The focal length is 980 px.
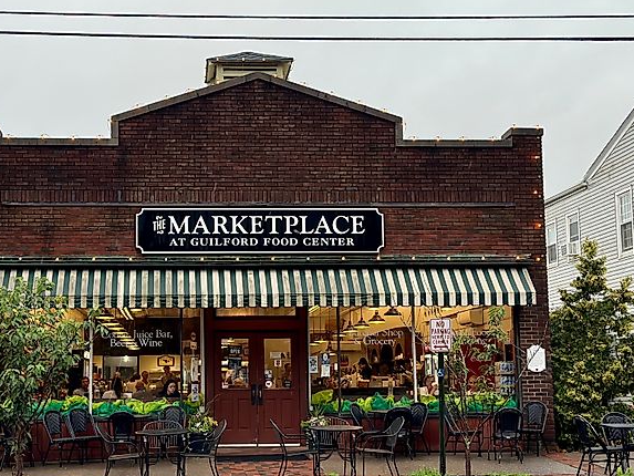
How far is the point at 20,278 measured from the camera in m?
15.2

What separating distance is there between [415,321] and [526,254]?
2.39 m

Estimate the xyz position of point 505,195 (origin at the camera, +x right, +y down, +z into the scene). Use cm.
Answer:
(350, -79, 1856)

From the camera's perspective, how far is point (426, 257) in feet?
59.3

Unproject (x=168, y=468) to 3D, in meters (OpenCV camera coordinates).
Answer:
(-2.48, 3.86, 16.29)

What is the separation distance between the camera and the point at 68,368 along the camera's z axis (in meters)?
14.3

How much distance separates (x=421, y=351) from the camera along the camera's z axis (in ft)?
61.1

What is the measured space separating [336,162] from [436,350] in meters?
4.87

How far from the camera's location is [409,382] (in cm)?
1847

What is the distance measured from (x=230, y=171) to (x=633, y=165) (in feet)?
44.4

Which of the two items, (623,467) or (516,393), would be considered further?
(516,393)

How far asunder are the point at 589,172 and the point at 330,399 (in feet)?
47.6

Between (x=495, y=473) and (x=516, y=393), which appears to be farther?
(x=516, y=393)

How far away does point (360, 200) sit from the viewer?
59.7 feet

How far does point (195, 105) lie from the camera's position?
18.1 meters

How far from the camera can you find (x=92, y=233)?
17.4m

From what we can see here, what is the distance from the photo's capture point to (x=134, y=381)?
58.4 ft

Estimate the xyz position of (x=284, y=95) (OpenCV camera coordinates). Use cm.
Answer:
(-60, -264, 1830)

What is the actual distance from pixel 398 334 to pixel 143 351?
15.7 ft

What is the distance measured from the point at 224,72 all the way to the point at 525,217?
7638 mm
